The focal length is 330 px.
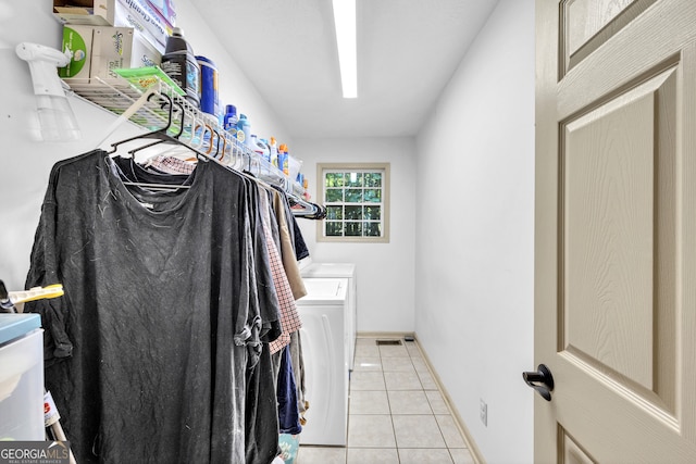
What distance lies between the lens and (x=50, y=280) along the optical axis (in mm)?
793

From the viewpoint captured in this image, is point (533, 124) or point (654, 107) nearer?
point (654, 107)

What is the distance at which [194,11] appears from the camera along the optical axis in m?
1.80

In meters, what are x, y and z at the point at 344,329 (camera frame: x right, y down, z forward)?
(-0.03, 0.66, 2.22)

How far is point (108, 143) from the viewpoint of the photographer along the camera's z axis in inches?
47.2

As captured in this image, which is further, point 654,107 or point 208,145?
point 208,145

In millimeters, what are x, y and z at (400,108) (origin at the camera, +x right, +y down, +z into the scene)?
(538, -1264, 3377)

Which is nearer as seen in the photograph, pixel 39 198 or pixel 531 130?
pixel 39 198

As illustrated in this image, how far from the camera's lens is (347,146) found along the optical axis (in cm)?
450

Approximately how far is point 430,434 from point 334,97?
288 cm

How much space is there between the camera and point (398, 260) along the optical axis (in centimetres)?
448

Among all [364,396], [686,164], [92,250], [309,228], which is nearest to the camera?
[686,164]

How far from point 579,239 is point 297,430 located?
1167 millimetres

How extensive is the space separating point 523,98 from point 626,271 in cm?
113

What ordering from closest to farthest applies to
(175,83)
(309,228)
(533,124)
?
(175,83), (533,124), (309,228)

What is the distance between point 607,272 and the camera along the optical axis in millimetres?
708

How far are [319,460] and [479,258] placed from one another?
5.32 feet

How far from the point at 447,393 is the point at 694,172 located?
265cm

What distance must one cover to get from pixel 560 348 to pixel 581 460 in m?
0.25

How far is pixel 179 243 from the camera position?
90cm

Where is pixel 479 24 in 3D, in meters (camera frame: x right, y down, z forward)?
(0.79, -1.26, 2.00)

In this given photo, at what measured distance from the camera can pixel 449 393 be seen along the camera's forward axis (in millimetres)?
2682

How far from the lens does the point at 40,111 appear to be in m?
0.84
